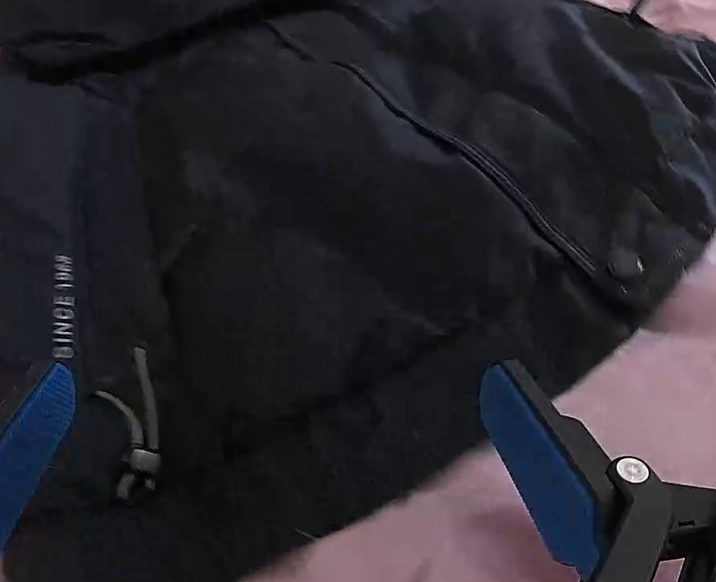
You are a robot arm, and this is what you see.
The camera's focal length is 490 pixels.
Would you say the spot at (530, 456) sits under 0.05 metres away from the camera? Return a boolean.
False
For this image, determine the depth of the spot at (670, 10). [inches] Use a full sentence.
Relative to the camera, the spot at (670, 10) sits at a depth of 13.3 inches.
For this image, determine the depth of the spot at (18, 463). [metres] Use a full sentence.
In camera coordinates, the spot at (18, 463) has a depth of 0.073 metres.
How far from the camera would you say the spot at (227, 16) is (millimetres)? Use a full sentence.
Measured from the camera, the spot at (227, 16) is 309 millimetres away.
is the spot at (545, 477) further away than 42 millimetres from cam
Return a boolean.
True
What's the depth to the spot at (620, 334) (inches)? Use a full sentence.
Along the camera's viewing axis, the spot at (620, 334) is 7.4 inches out.
